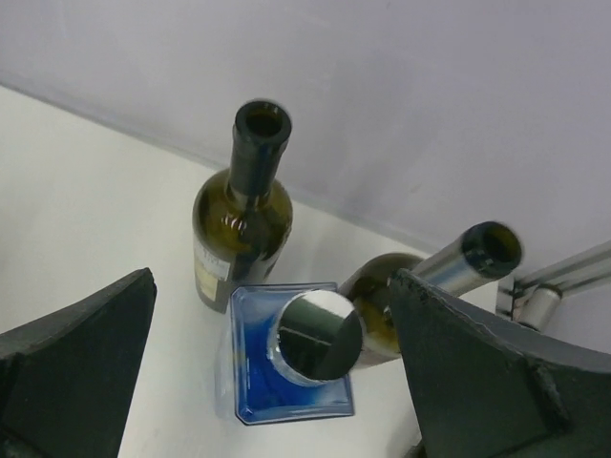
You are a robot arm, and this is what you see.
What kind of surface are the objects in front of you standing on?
A plain white surface
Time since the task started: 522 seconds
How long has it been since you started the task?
522 seconds
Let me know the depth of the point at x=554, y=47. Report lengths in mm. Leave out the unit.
305
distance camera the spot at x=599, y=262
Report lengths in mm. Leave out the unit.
469
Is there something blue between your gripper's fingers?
Yes, there is.
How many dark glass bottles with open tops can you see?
There are two dark glass bottles.
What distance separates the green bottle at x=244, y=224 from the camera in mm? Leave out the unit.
276
